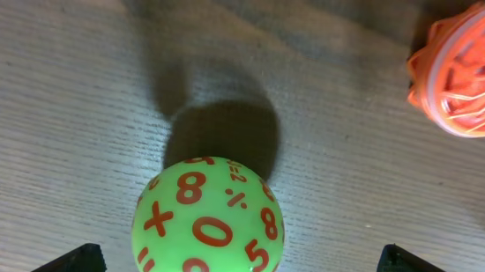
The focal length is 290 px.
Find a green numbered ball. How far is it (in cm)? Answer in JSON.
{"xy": [209, 227], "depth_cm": 9.8}
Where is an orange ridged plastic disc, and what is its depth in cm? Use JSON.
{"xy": [461, 69], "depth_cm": 10.6}
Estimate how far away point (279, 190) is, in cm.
15.9
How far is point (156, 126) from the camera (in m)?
0.14
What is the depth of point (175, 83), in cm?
13.3
